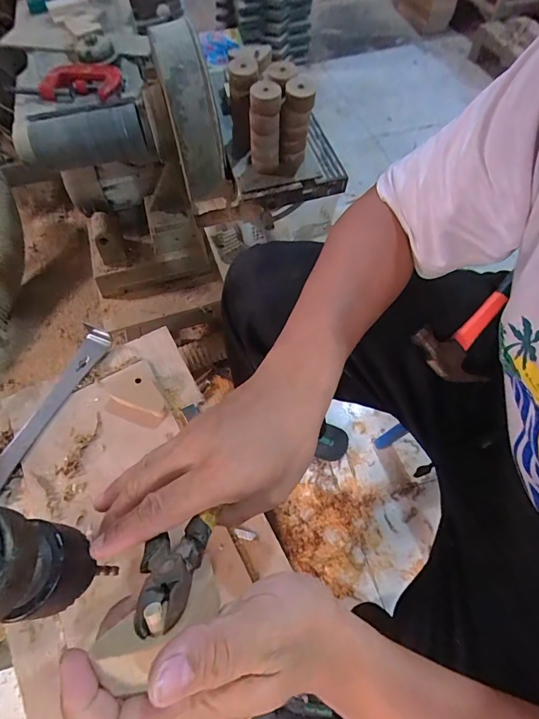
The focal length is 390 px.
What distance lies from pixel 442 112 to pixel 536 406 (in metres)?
1.607

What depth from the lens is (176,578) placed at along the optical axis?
0.200 m

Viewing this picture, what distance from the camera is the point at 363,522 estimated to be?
32.61 inches

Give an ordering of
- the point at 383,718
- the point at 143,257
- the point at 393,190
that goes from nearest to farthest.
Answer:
1. the point at 383,718
2. the point at 393,190
3. the point at 143,257

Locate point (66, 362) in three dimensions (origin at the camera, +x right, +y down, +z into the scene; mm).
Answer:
(-551, 7, 1063)

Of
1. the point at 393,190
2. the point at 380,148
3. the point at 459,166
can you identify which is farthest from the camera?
the point at 380,148

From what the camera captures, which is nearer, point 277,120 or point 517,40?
point 277,120

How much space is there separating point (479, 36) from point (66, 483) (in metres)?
2.156

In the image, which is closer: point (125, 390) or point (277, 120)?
point (125, 390)

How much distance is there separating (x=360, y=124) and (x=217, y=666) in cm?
166.9

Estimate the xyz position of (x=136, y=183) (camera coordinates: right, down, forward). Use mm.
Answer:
(-260, -342, 765)

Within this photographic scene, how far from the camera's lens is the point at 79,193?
2.497ft

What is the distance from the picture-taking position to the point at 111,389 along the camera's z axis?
17.95 inches

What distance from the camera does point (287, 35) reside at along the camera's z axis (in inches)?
58.69

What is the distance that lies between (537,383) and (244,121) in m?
0.499

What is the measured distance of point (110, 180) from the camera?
2.445 feet

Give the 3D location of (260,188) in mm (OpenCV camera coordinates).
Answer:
(-13, -238, 545)

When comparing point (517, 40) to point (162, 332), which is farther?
point (517, 40)

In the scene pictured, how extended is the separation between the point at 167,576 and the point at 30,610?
76 mm

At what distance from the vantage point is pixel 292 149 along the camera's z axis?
532 mm

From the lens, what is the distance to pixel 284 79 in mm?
485

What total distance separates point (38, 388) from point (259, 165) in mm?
402

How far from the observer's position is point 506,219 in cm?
28.9
